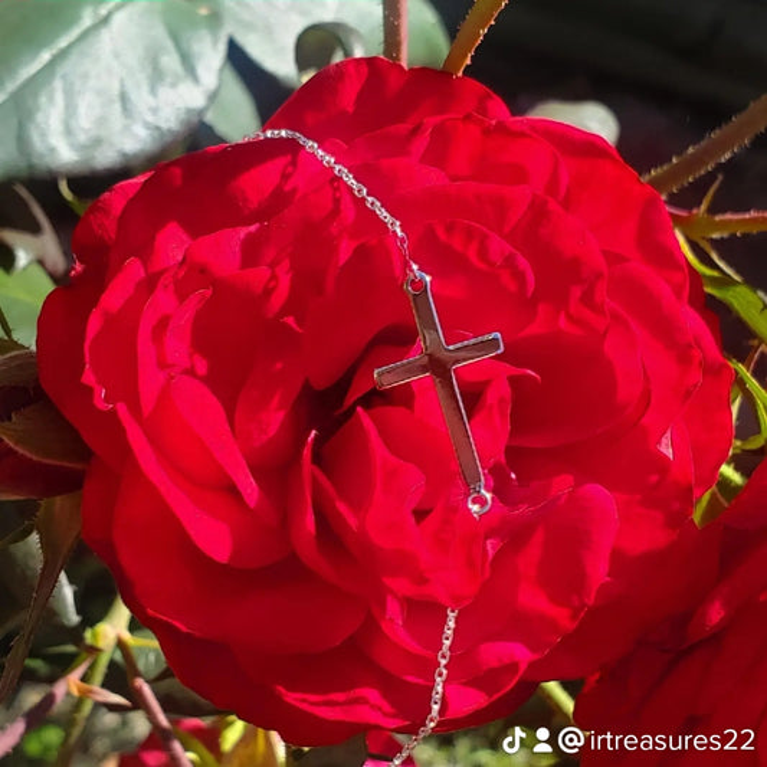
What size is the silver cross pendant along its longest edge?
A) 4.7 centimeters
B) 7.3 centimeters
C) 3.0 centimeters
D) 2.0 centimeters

C

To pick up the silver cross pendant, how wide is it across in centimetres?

1.6 centimeters

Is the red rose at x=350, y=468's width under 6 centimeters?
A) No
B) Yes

A

